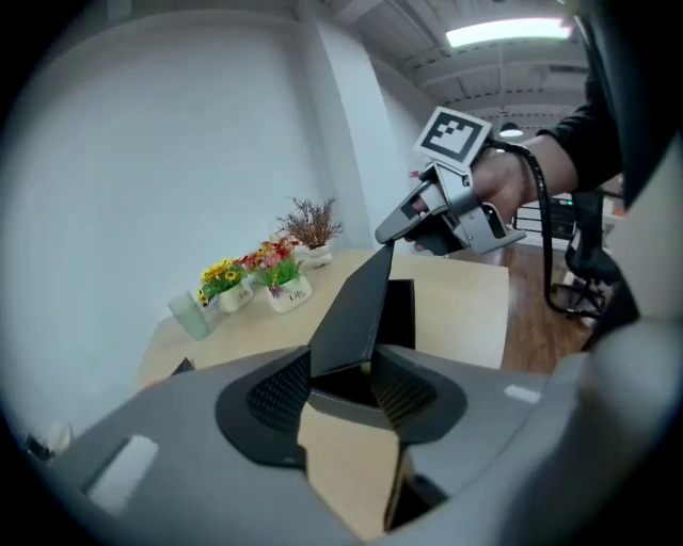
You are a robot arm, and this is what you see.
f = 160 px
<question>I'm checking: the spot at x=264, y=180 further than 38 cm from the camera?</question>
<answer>yes</answer>
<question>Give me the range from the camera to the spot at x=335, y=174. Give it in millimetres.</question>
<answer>1021 mm</answer>
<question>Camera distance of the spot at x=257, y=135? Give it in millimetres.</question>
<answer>686 mm</answer>
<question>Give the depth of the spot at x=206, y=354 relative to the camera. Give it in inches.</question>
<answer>12.3 in</answer>
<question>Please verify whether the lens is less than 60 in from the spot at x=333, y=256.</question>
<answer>yes</answer>
